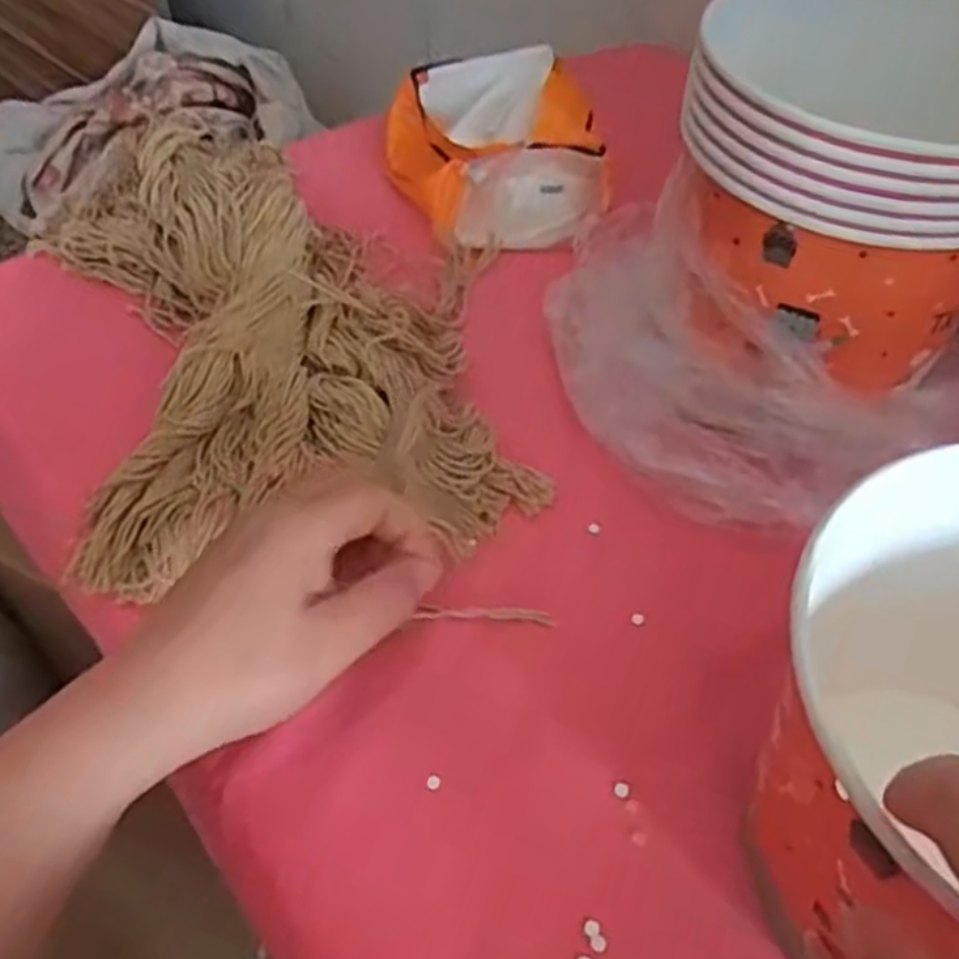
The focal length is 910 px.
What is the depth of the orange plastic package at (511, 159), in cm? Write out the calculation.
Edges: (385, 146), (605, 146)
True span: about 13.8 cm
Span in pixels = 605 - 385 = 220 px
Distance from the camera = focal length * true span / span in pixels = 910 * 13.8 / 220 = 57.1 cm
